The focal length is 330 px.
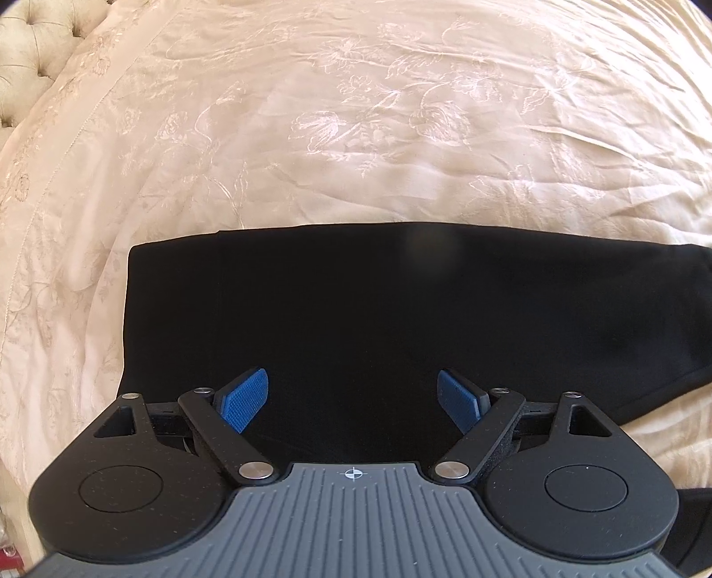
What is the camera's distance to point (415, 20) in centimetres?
30.0

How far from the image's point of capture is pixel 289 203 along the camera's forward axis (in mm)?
252

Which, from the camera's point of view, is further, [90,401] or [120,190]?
[120,190]

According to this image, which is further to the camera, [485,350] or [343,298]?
[343,298]

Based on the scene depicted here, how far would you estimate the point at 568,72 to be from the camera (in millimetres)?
241

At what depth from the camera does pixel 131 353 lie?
250mm

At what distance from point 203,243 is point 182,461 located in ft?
0.750

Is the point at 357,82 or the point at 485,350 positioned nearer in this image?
the point at 485,350

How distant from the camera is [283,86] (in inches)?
11.69

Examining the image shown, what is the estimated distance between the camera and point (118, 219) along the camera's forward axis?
0.300 m

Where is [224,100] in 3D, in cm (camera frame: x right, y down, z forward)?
(-15.1, -22.6, 31.2)

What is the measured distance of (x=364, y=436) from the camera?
195mm

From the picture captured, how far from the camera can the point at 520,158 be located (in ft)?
0.736

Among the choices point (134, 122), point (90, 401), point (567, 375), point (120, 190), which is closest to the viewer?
point (567, 375)

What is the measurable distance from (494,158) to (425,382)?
0.178 metres

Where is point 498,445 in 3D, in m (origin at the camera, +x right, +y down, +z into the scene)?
(0.035, 0.036, 0.068)

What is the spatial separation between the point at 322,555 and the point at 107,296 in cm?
35.8

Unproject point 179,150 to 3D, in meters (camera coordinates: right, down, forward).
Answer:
(-0.194, -0.160, 0.303)

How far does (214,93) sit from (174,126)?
6.4 centimetres

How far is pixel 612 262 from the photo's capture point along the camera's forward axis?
0.630ft

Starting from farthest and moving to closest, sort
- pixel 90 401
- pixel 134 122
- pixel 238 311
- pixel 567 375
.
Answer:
pixel 134 122 → pixel 90 401 → pixel 238 311 → pixel 567 375

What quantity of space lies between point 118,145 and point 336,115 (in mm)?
325

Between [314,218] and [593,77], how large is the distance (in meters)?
0.350
